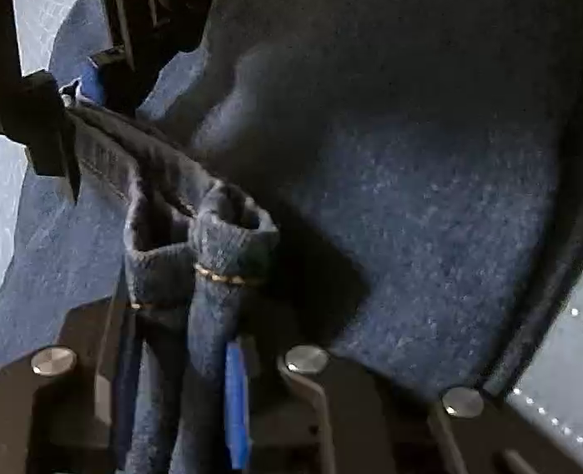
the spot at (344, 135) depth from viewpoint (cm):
10.9
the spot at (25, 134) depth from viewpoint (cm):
14.0
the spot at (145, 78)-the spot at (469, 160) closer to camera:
spot at (469, 160)
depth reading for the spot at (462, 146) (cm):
9.1
